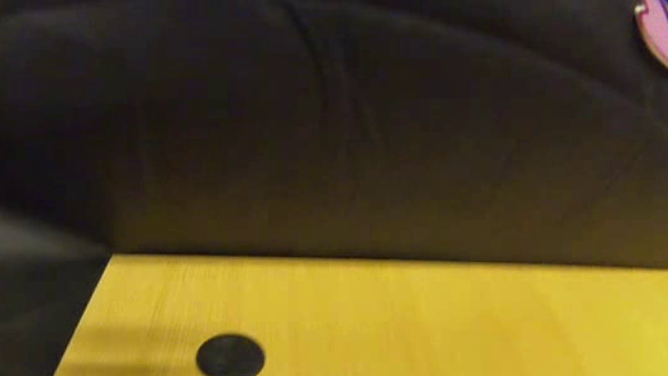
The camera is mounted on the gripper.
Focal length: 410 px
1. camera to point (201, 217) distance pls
34.0 centimetres
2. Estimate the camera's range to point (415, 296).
38.7 centimetres
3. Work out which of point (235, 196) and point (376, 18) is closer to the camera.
point (376, 18)
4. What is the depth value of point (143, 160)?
27.8 centimetres
